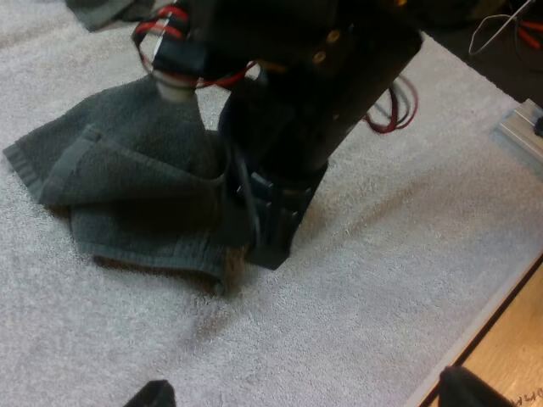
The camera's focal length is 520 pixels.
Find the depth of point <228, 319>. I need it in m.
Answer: Close to 0.357 m.
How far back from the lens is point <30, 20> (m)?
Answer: Maybe 0.458 m.
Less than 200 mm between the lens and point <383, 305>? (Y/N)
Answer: N
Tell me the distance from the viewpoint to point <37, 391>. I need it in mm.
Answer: Around 306 mm.
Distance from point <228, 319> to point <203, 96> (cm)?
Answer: The distance is about 20.8 cm.
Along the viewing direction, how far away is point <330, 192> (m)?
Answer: I'd estimate 0.437 m.
